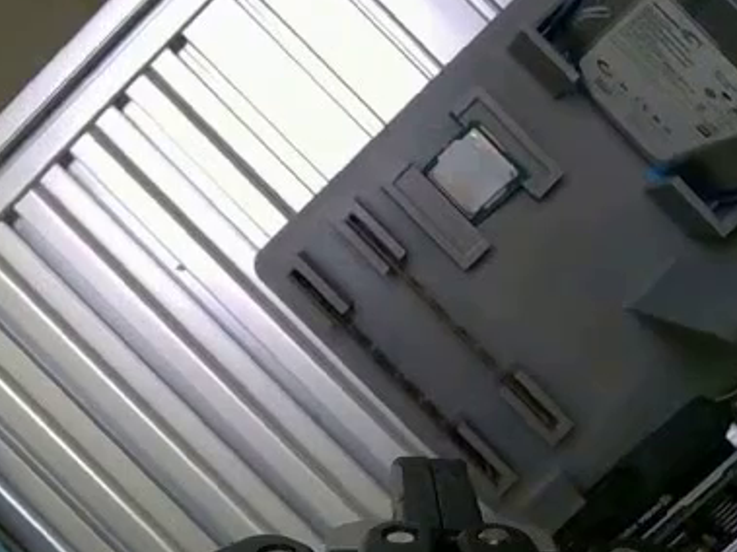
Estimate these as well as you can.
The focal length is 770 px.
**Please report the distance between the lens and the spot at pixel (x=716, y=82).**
25.8 cm

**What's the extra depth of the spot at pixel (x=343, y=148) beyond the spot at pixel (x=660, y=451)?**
5.0 cm

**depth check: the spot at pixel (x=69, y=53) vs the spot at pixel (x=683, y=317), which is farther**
the spot at pixel (x=69, y=53)

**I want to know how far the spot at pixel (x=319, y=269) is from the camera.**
36.6 cm

